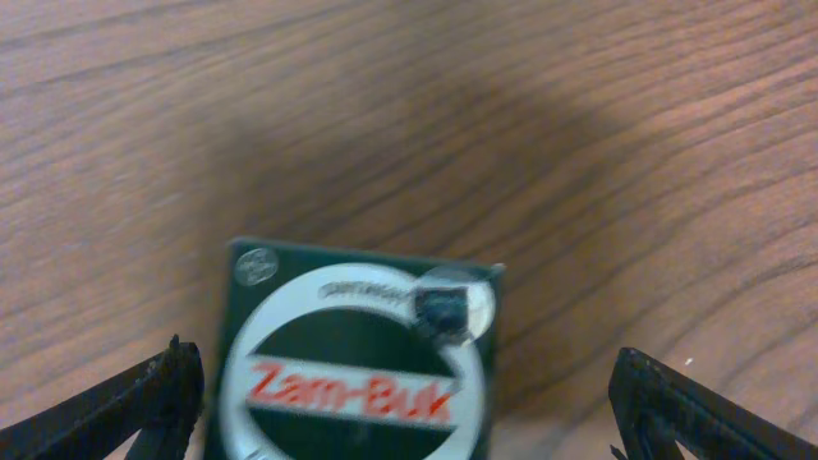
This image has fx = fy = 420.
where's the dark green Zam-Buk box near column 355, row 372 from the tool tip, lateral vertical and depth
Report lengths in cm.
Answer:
left 1.0, up 0.6, back 0.3
